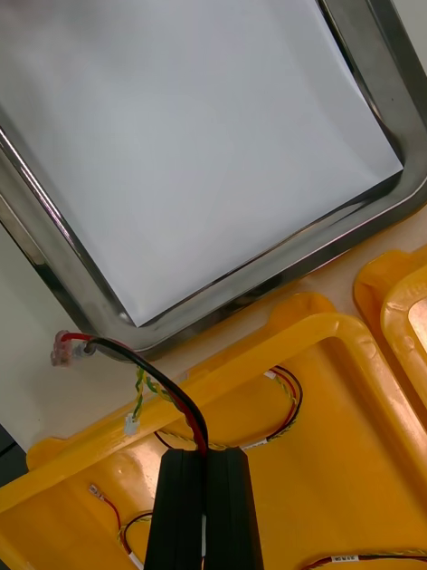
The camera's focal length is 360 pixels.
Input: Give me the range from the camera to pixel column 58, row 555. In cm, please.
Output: 28.6 centimetres
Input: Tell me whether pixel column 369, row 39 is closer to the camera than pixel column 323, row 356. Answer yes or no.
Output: yes
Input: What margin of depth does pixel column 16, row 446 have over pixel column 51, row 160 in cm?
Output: 7.6 centimetres
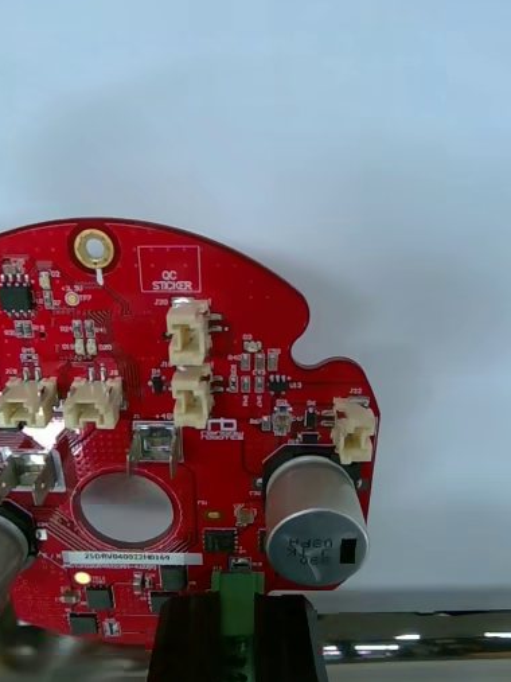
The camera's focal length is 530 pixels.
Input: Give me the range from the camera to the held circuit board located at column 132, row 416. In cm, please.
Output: 10.4 centimetres
